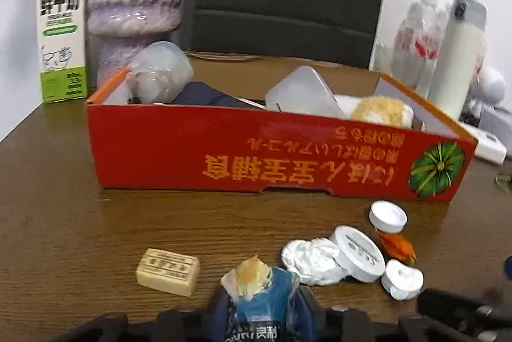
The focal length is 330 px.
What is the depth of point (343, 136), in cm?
23.8
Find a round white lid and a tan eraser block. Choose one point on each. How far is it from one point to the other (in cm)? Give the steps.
Round white lid: pixel (358, 260), depth ≈ 18.8 cm
Tan eraser block: pixel (168, 278), depth ≈ 17.2 cm
Gap in the image plane ≈ 10.6 cm
Depth gap = 18.8 - 17.2 = 1.6 cm
Straight-line distance = √(gap in the image plane² + depth gap²) = √(10.6² + 1.6²) = 10.7 cm
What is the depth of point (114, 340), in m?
0.078
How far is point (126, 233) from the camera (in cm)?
21.3
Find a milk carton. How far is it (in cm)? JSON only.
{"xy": [61, 25], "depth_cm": 34.4}
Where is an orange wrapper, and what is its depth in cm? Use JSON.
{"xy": [397, 243], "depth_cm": 21.7}
